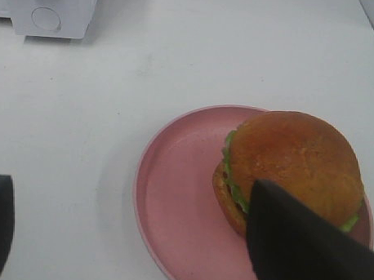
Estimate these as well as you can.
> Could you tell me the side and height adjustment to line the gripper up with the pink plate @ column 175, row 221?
Just 4.1 centimetres to the right and 15.8 centimetres down.
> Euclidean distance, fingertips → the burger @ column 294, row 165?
Looks like 20.8 centimetres.
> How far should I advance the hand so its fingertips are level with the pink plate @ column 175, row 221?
That'd be 19.8 centimetres.
